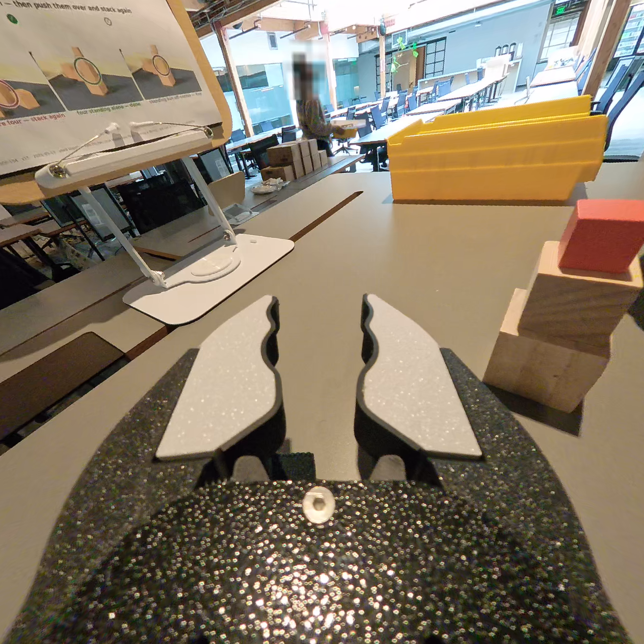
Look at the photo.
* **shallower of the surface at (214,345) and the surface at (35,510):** the surface at (214,345)
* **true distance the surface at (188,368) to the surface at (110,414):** 20.8cm
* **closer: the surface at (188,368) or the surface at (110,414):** the surface at (188,368)
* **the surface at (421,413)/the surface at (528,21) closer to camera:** the surface at (421,413)
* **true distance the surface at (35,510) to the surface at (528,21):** 828.6cm
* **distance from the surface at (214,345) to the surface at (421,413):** 6.9cm
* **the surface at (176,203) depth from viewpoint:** 226.0cm
